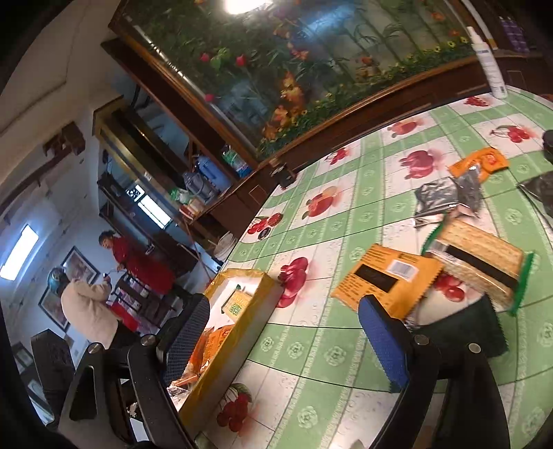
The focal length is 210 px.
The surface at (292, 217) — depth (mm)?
About 460 mm.
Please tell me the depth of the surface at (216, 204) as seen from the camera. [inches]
About 66.0 in.
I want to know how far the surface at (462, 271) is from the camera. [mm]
About 123 mm.
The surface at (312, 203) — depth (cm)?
About 43.9 cm.
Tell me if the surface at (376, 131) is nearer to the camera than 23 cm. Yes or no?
No.
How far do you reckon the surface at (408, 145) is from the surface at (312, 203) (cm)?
About 23.7 cm.
